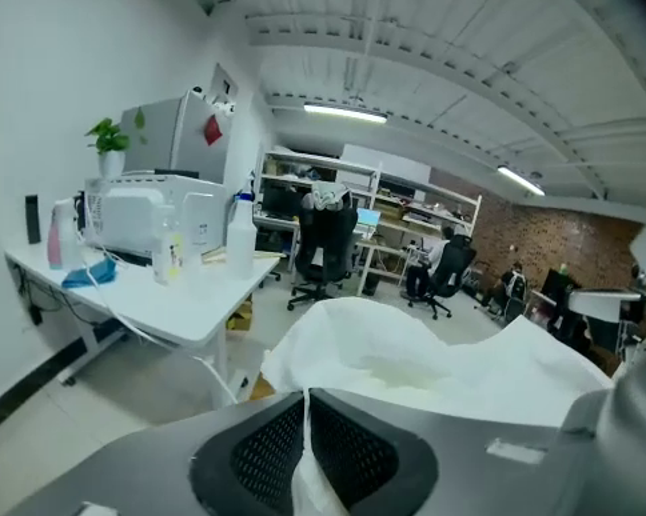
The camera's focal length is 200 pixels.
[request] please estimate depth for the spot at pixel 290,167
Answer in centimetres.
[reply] 367.3 cm
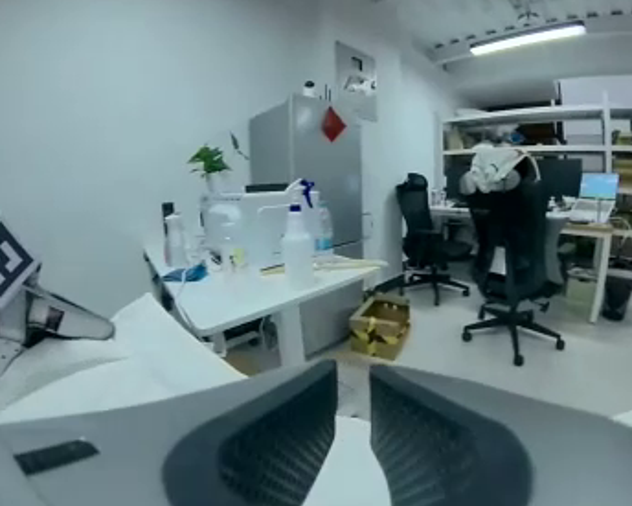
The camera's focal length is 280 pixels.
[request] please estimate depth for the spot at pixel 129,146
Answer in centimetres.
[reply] 127.4 cm
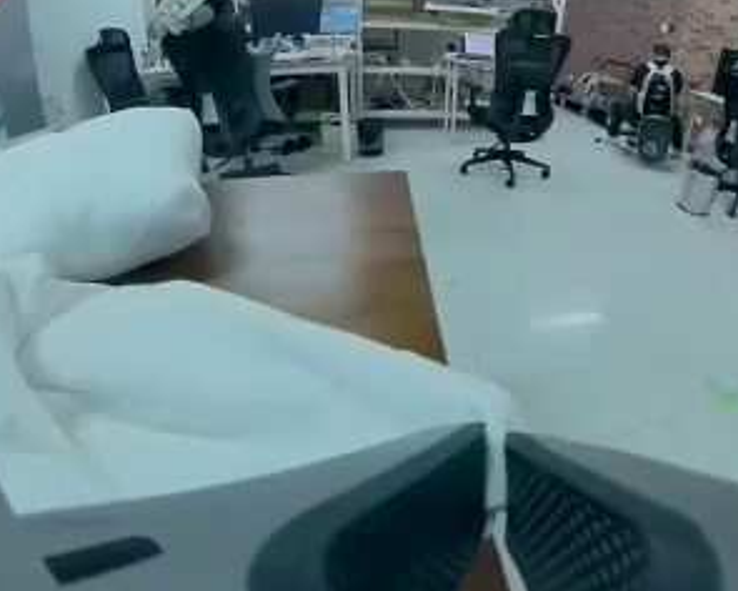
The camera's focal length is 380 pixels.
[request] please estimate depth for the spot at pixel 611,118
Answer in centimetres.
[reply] 300.5 cm
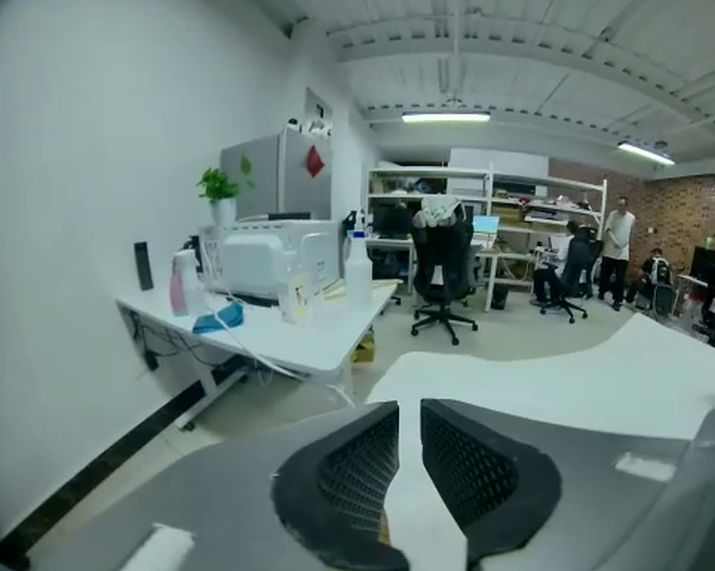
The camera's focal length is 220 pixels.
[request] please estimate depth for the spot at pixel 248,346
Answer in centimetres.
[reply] 47.7 cm
